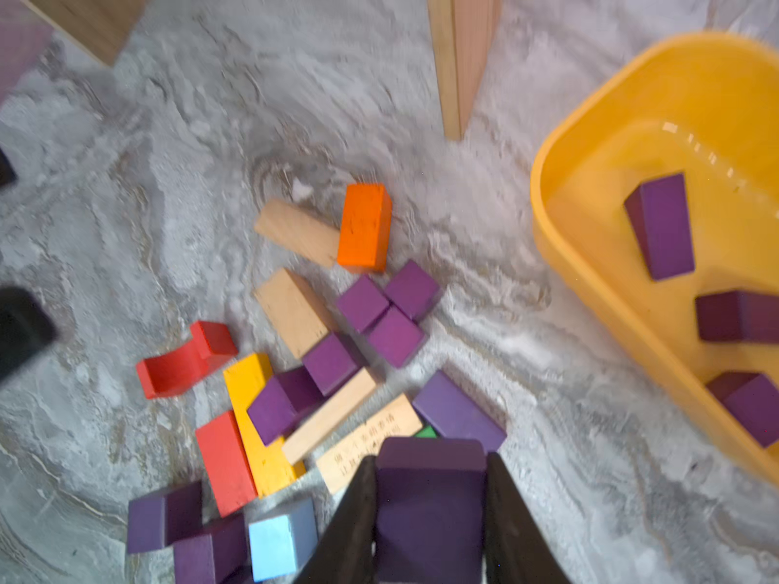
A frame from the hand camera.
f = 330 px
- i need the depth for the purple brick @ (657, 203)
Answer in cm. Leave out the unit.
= 22.0
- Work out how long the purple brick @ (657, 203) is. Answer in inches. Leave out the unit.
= 2.4
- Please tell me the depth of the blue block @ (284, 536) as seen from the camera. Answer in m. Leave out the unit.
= 0.203
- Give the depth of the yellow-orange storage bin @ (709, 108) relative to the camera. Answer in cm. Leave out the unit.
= 22.2
